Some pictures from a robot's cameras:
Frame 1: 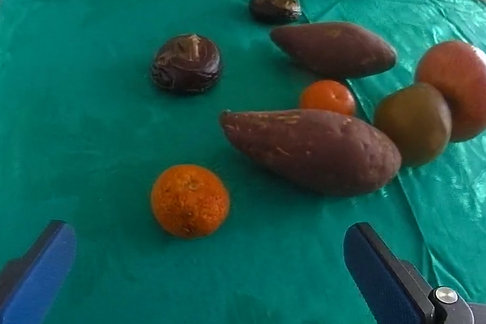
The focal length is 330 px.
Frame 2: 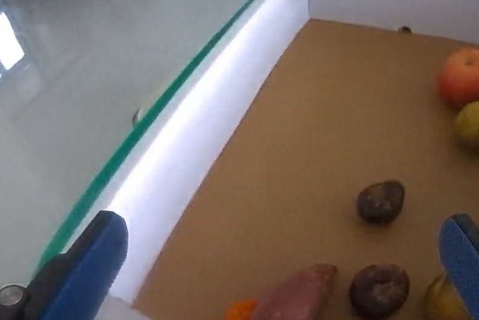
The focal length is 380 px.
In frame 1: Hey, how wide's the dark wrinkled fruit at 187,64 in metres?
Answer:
0.040 meters
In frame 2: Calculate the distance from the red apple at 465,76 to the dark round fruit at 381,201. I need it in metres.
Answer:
0.156 meters
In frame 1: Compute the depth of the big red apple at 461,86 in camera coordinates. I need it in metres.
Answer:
0.150 meters
